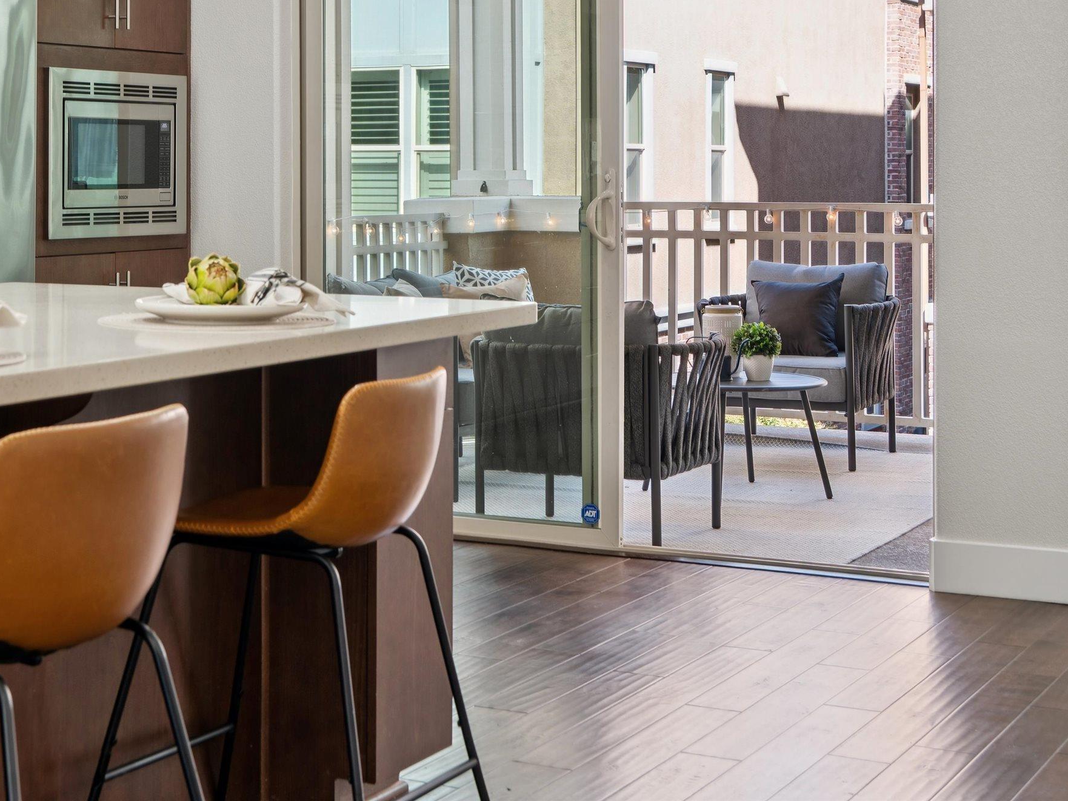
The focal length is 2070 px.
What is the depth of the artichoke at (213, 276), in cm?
366.0
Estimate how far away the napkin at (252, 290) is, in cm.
366.4
